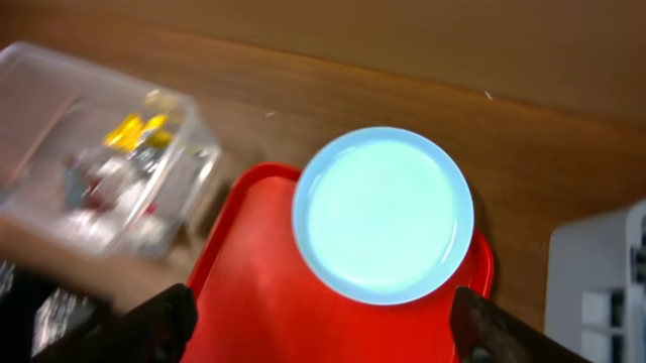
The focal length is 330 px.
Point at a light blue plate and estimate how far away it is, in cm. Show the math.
Position in the image: (382, 211)
Opposite edges: (293, 216), (472, 216)
Apparent span = 472 − 293 = 179 px
Physical span ≈ 18.6 cm
Distance = focal length × physical span / apparent span = 330 × 18.6 / 179 = 34.3 cm
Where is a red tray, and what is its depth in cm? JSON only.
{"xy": [275, 318], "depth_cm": 35.3}
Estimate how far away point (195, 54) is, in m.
0.507
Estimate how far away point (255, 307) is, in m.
0.359
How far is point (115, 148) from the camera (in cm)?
44.9
